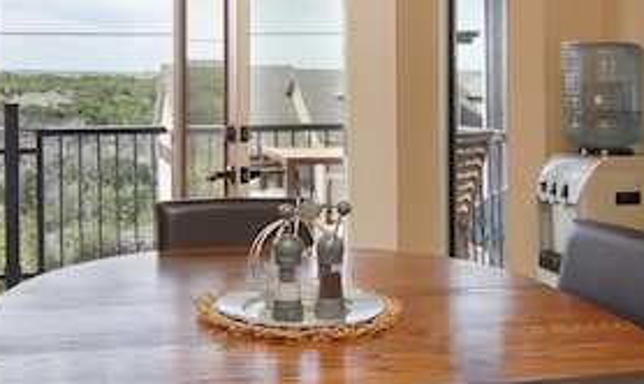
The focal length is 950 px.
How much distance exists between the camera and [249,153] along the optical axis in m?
3.46

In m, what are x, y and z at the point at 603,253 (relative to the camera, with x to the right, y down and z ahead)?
(0.64, 0.14, 2.16)

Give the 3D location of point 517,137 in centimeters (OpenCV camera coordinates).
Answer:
(79, -22, 388)

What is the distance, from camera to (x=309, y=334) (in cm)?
170

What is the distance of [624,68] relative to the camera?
3.59m

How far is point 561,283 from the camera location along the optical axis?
7.59 ft

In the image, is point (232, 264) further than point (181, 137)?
No

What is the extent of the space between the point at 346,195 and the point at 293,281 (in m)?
2.36

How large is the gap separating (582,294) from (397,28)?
6.91ft

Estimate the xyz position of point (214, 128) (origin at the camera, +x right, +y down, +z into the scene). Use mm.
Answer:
(-420, -247, 3687)

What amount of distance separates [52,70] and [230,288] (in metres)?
3.40

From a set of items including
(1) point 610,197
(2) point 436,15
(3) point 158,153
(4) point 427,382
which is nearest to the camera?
(4) point 427,382

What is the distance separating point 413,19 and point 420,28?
0.16 feet

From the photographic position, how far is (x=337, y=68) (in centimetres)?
420

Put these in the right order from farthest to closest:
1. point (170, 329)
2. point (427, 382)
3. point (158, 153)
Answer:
1. point (158, 153)
2. point (170, 329)
3. point (427, 382)

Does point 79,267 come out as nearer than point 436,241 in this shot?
Yes

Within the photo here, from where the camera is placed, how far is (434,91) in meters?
4.09

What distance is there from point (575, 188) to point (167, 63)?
8.08 feet

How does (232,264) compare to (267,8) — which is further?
(267,8)

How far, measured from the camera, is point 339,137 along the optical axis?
175 inches

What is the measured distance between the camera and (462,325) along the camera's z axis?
1789mm

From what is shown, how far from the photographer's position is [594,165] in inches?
131

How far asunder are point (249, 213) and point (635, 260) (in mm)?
1221
